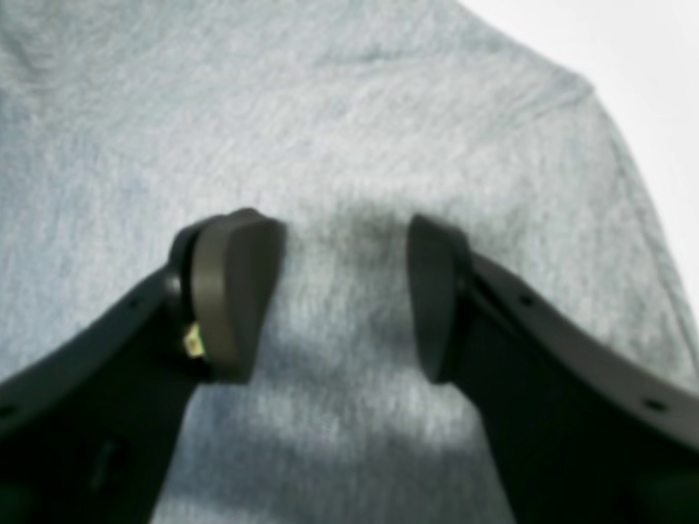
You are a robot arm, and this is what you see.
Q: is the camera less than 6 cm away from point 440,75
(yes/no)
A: no
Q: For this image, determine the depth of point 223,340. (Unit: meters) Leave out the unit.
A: 0.081
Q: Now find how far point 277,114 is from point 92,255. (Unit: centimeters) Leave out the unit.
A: 8.7
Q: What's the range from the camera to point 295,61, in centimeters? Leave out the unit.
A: 14.0
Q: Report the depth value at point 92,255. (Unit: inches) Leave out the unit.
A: 5.7
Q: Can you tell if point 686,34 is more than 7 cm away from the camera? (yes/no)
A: yes
